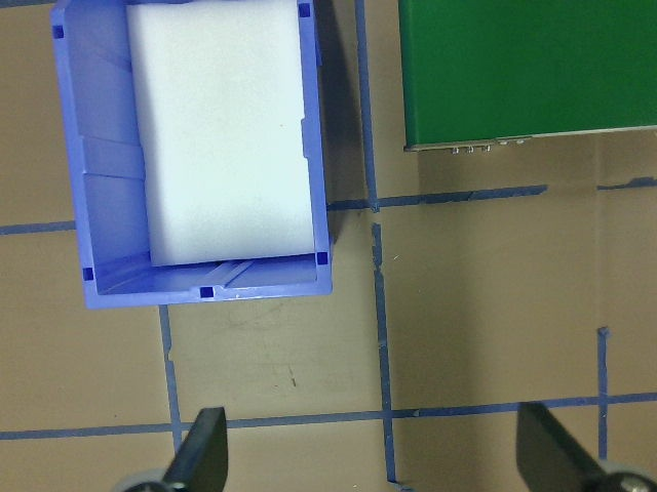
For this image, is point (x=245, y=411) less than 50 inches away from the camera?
yes
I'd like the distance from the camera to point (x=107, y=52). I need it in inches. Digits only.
16.6
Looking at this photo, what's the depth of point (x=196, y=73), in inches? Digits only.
18.2
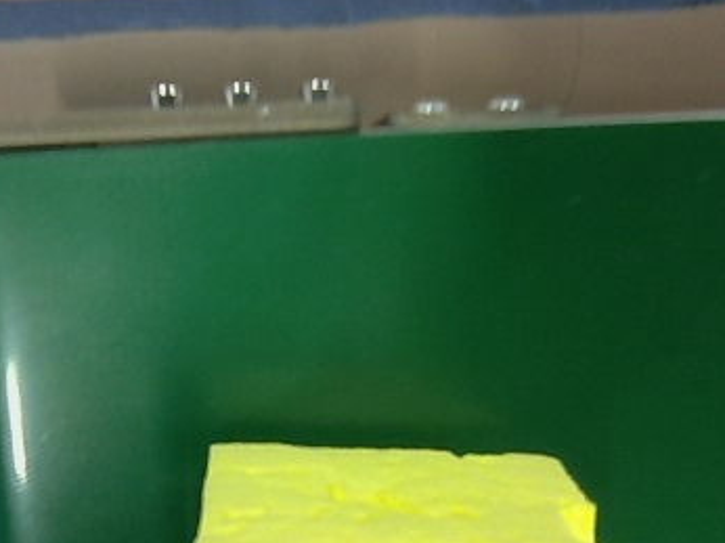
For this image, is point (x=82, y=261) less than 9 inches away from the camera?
yes
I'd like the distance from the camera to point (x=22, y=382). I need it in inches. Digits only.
6.9
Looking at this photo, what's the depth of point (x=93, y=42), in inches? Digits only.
9.3
